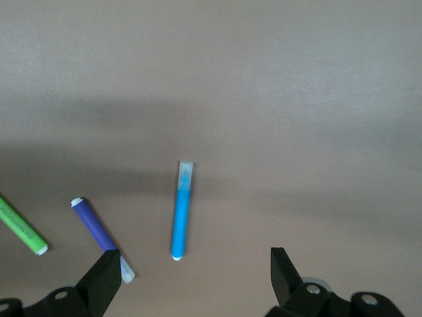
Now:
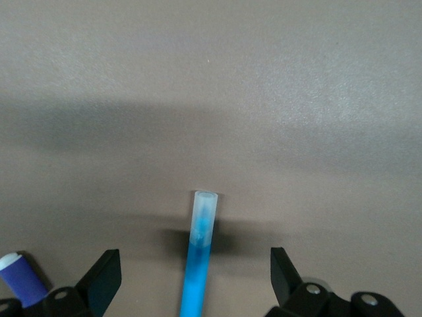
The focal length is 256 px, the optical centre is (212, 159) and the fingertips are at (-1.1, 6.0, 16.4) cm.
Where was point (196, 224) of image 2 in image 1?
[181, 179]
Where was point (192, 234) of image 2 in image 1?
[179, 185]
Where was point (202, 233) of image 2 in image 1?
[184, 184]
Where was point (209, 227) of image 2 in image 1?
[188, 181]
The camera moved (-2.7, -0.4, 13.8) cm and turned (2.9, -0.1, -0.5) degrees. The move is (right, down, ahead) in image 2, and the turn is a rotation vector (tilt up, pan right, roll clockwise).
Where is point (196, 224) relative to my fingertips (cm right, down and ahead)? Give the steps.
Same point in image 1: (181, 179)
Lens distortion: small
Corrected for the turn = (181, 179) rotated by (-2.9, 0.1, 0.5) degrees = (181, 192)
Shift in y = 192 − 224 = -32 px
Pixels from centre = 192 − 159 = 33 px
Depth = (focal length × move down − pixels from centre × move ahead) ÷ shift = (256 × (-0.4) − 33 × 13.8) ÷ (-32) = (-102.4 − 455.4) ÷ (-32) = -557.8 ÷ (-32) = 17.4 cm
Right of the camera = (x − centre x) × depth ÷ focal length = (196 − 212) × 17.4 ÷ 256 = -1.1 cm
Down from the camera = (y − centre y) × depth ÷ focal length = (224 − 159) × 17.4 ÷ 256 = 4.4 cm
Offset = (right, down, depth) − fingertips = (-1.1, 4.4, 17.4) − (-1.1, 6.0, 16.4) = (0.0, -1.6, 1.0) cm
Would closing now pinch that exact spot? maybe
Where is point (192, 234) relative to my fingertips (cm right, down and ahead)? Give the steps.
Same point in image 1: (179, 185)
Lens distortion: small
Corrected for the turn = (179, 185) rotated by (-2.9, 0.1, 0.5) degrees = (179, 198)
Shift in y = 198 − 234 = -36 px
Pixels from centre = 198 − 159 = 39 px
Depth = (focal length × move down − pixels from centre × move ahead) ÷ shift = (256 × (-0.4) − 39 × 13.8) ÷ (-36) = (-102.4 − 538.2) ÷ (-36) = -640.6 ÷ (-36) = 17.8 cm
Right of the camera = (x − centre x) × depth ÷ focal length = (192 − 212) × 17.8 ÷ 256 = -1.4 cm
Down from the camera = (y − centre y) × depth ÷ focal length = (234 − 159) × 17.8 ÷ 256 = 5.2 cm
Offset = (right, down, depth) − fingertips = (-1.4, 5.2, 17.8) − (-1.1, 6.0, 16.4) = (-0.3, -0.8, 1.4) cm
Would closing now pinch that exact spot? no
